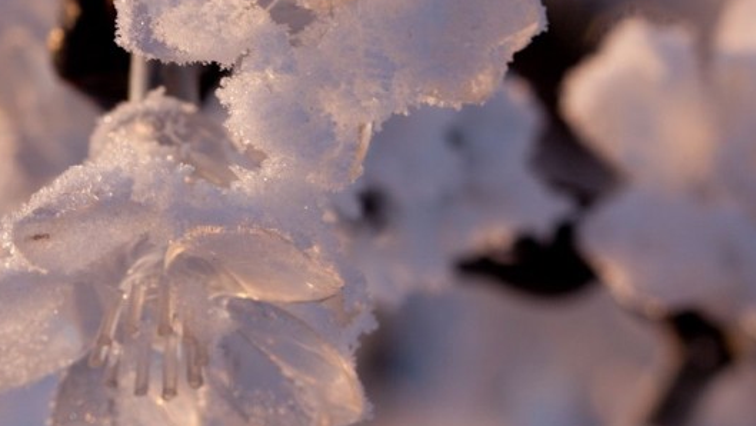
Input: distance from camera to the flower petal located at 256,263?
Output: ~17.2 centimetres.
Input: Find the distance between the flower center located at 147,332 and the flower petal located at 256,263.
Output: ~1.8 centimetres.
Input: depth of the flower center located at 147,332
Output: ~18.5 centimetres.
Input: Kindly provide the distance between the point at 92,325 and the frosted petal located at 435,20.
Output: ~4.2 centimetres.
Input: Under 36 centimetres from the camera, the frosted petal located at 435,20? Write 1 for yes and 0 for no.
Output: 1
Input: Find the distance between the point at 305,240 and the camera.
Output: ~16.8 centimetres.
